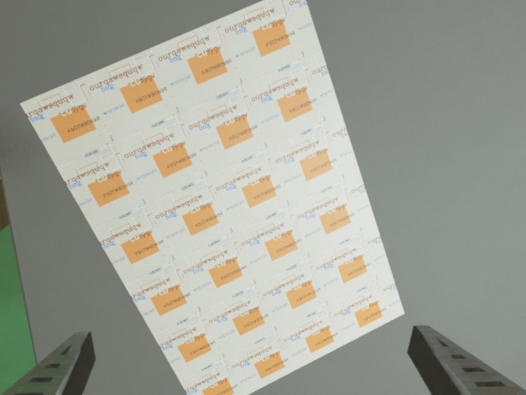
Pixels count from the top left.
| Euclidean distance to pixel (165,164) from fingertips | 18 cm |
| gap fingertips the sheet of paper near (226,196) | 18 cm |
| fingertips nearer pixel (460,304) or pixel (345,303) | pixel (345,303) |
